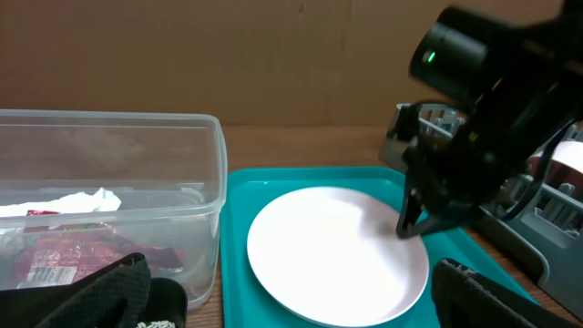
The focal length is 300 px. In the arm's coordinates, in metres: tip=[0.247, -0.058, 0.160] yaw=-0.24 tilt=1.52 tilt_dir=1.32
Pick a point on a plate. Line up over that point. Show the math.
Plate: at (337, 268)
Spot straight below the gripper: below the image
Error right in the image ≈ 0.070 m
Error up in the image ≈ 0.153 m
Image right, in the arm's axes = (cos(yaw), sin(yaw)) = (cos(-0.24), sin(-0.24)) = (0.971, -0.238)
Image up, in the arm's axes = (-sin(yaw), cos(yaw)) = (0.238, 0.971)
Move = error right × image right + error up × image up = 0.070 × (0.971, -0.238) + 0.153 × (0.238, 0.971) = (0.104, 0.132) m
New position = tip + move = (0.247, -0.058) + (0.104, 0.132) = (0.351, 0.074) m
Length of the move = √(0.104² + 0.132²) = 0.168 m
Lined up before moving (within 0.02 m)? 0.168 ≥ 0.02, so no
